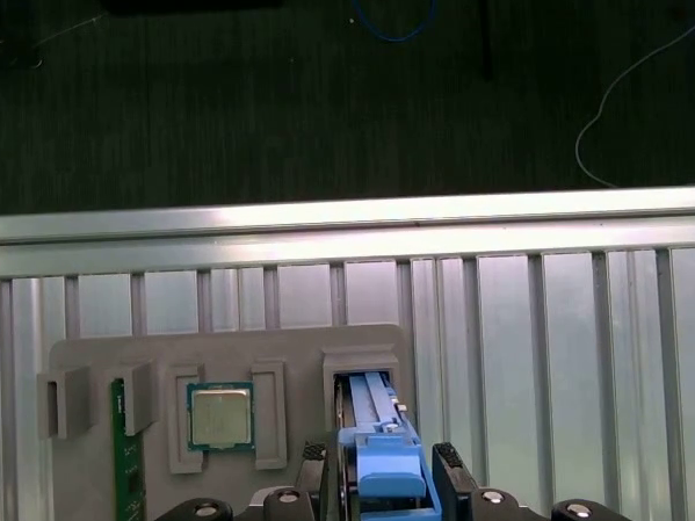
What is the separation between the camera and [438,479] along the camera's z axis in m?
0.13

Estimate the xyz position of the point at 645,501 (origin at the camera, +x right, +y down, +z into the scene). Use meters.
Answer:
(0.180, 0.145, 0.270)

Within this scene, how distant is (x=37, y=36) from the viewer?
3.605 feet

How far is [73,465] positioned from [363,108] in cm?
98.7

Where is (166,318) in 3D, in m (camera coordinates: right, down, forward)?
(-0.107, 0.034, 0.271)

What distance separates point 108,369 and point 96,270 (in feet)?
0.19

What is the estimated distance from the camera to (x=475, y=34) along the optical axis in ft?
3.66

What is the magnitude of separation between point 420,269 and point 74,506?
0.794 ft

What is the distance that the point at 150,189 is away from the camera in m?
1.08

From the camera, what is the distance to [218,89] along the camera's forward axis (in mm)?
1096

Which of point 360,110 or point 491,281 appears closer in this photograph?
point 491,281

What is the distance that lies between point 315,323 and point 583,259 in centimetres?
16.7

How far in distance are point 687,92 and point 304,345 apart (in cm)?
131.0

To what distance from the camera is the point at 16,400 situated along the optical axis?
26.8 centimetres

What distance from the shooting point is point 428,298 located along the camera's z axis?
0.900 ft

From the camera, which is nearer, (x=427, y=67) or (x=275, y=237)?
(x=275, y=237)

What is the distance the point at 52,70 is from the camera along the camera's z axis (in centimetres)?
109.7

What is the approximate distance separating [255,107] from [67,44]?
1.564 feet

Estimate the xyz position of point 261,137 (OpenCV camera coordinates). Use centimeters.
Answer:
(-20.3, -29.1, 109.2)

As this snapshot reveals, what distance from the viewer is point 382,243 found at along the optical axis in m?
0.28
